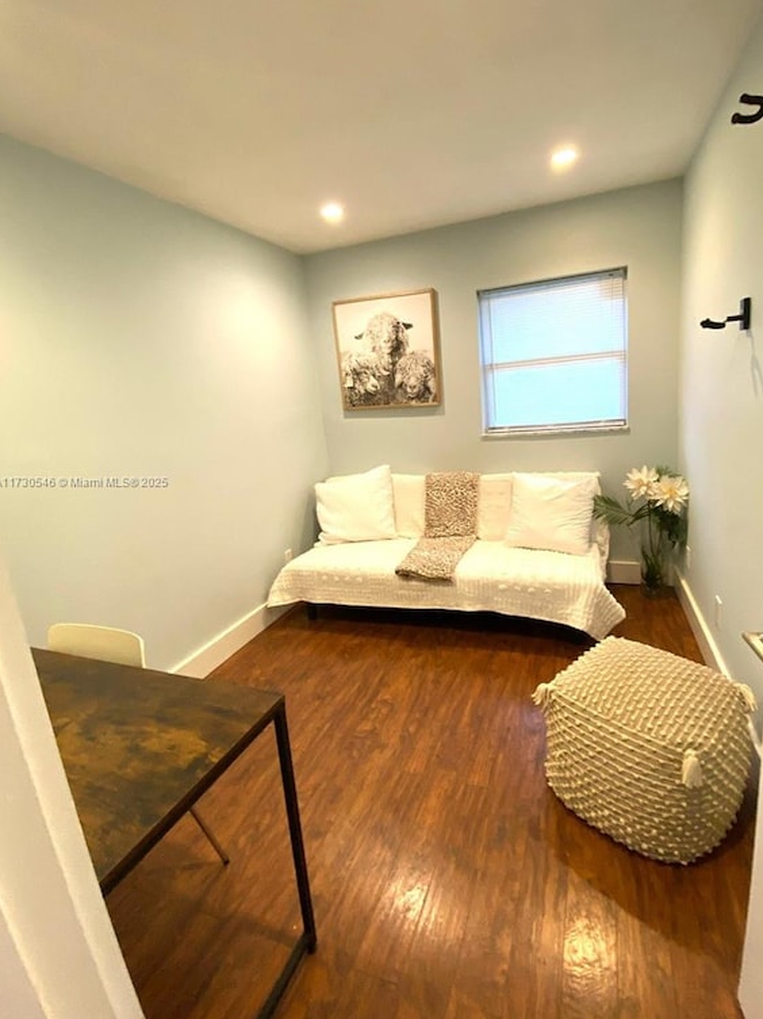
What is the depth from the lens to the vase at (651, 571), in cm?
290.4
